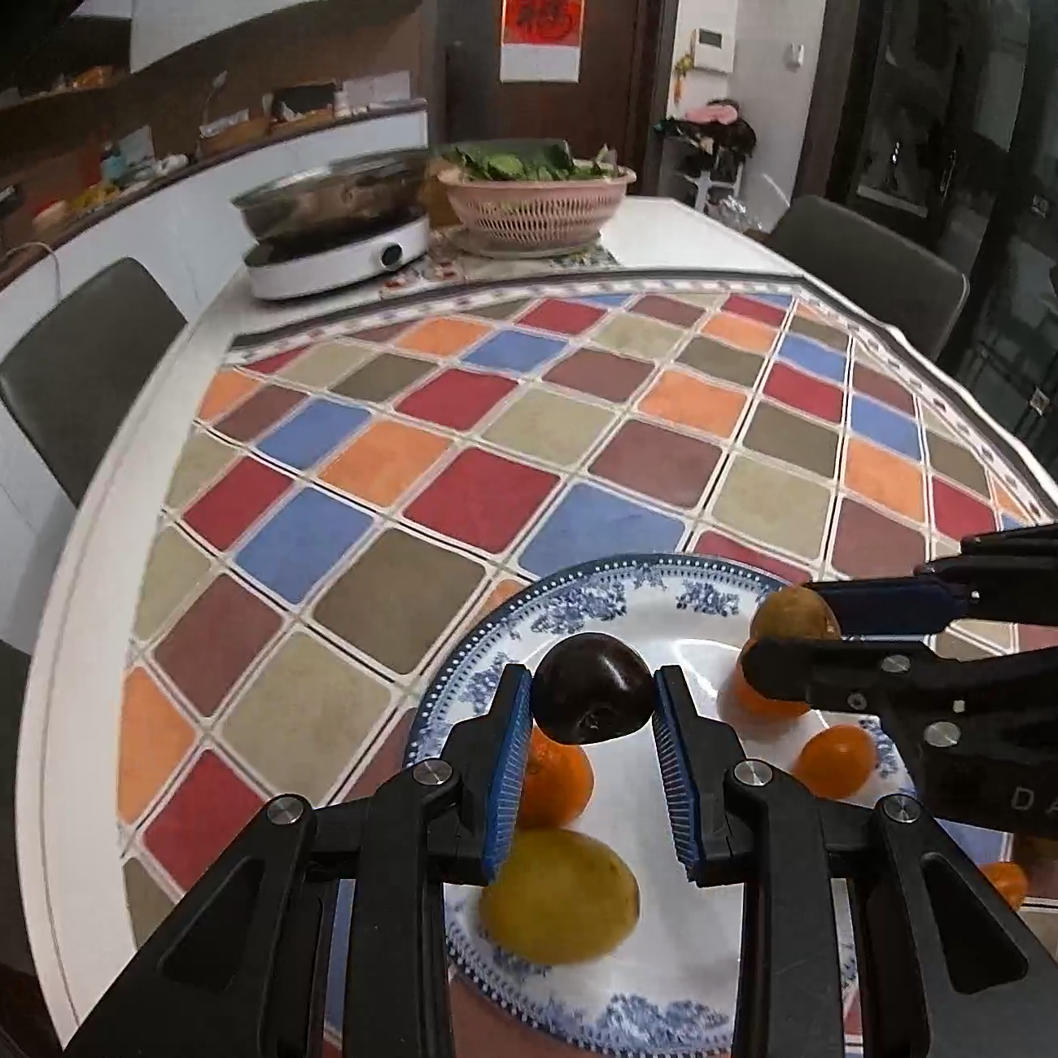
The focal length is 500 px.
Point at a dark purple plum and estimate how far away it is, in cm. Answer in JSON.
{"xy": [593, 688], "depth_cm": 10.2}
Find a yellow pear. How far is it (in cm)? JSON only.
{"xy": [557, 895], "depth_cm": 11.8}
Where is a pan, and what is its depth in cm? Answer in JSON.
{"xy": [333, 197], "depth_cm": 37.9}
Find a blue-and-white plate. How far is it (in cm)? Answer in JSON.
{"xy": [597, 598], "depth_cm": 22.5}
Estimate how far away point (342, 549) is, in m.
0.247
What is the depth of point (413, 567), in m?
0.244
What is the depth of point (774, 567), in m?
0.257
